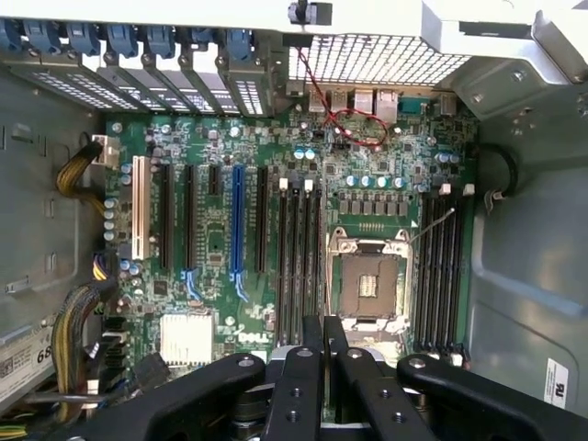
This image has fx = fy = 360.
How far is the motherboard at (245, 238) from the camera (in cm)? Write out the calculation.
True size ≈ 27.8 cm
Opposite edges: (107, 246), (423, 229)
Size in the image = √((423 − 107)² + (246 − 229)²) = 316 px
Depth = focal length × true size ÷ size in the image = 360 × 27.8 ÷ 316 = 31.7 cm
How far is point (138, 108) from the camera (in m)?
0.296
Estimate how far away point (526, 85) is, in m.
0.196
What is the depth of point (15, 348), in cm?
22.5
